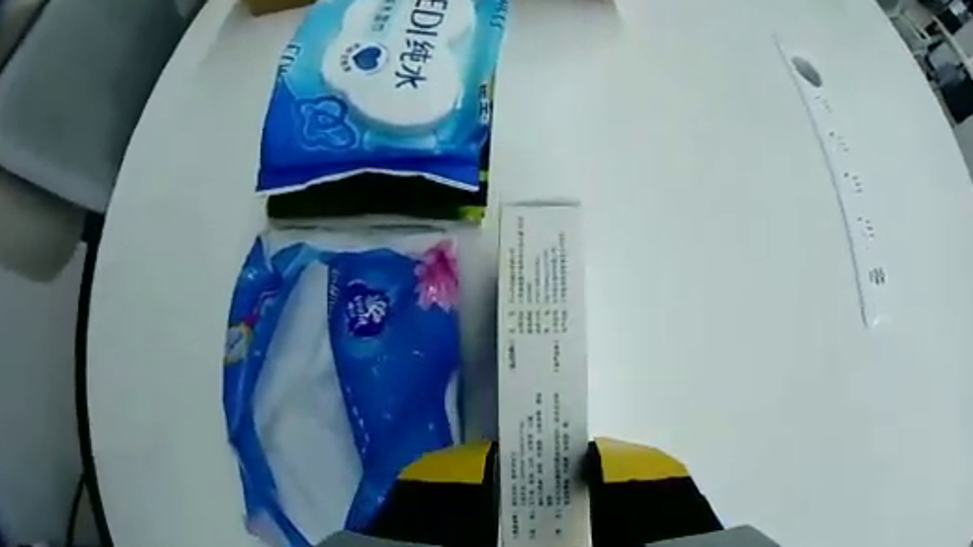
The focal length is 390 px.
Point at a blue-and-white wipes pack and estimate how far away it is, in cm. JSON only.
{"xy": [387, 69], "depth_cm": 15.8}
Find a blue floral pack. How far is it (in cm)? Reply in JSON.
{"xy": [341, 389], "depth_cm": 10.7}
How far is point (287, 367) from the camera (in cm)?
10.7
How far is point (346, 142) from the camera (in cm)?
14.4
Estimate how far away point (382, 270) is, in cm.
12.9
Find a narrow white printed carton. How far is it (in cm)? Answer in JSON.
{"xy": [544, 371], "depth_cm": 11.9}
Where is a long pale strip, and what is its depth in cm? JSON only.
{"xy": [839, 185], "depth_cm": 25.5}
